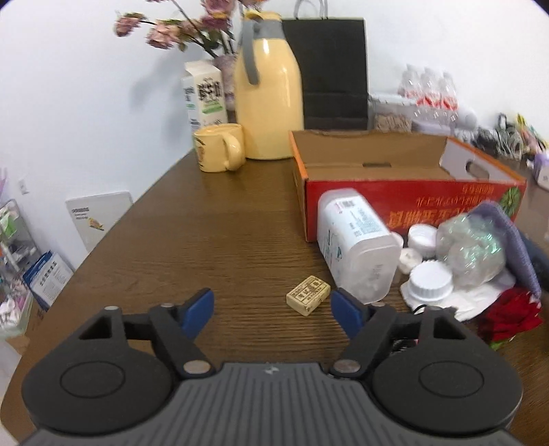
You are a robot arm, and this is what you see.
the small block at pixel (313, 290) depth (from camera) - 7.9 inches
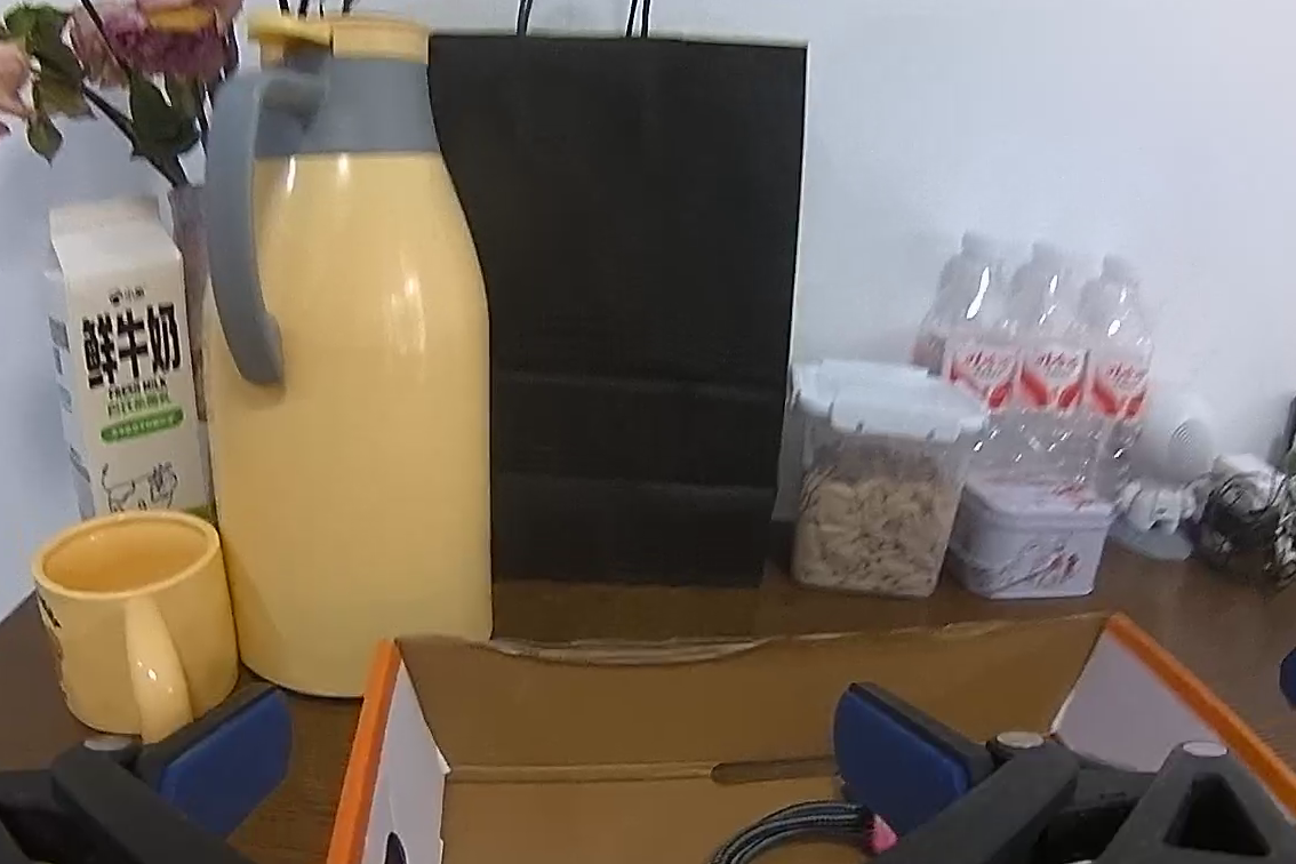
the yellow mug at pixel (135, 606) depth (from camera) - 12.8 inches
